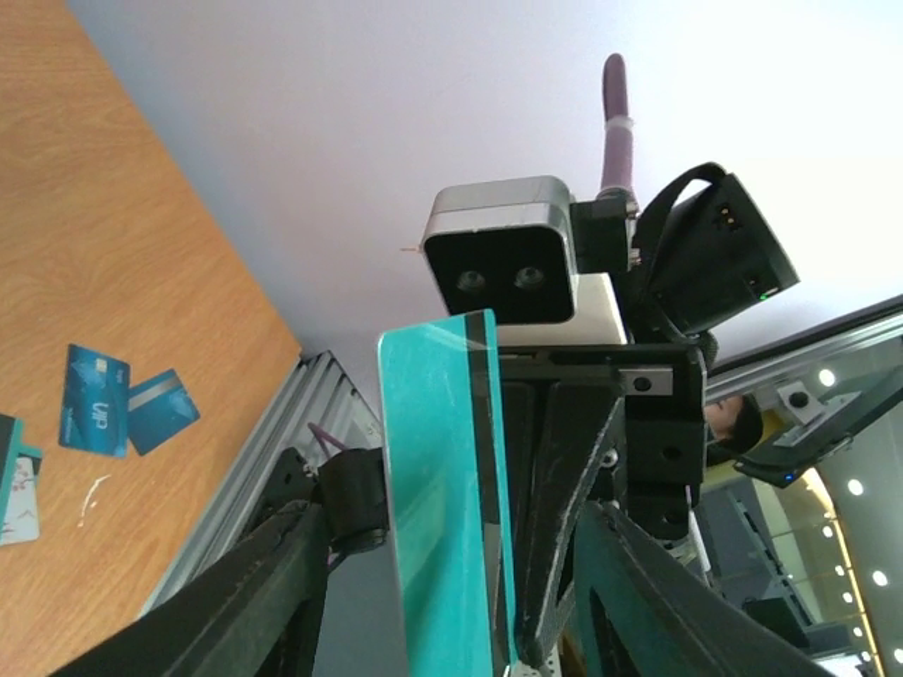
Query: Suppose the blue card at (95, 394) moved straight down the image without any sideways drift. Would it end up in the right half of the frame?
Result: No.
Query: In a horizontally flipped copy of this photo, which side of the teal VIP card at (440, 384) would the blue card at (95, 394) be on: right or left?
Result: Right.
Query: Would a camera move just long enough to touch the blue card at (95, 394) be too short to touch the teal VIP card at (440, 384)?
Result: No.
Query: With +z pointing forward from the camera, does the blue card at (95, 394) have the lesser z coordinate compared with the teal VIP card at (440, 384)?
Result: No.
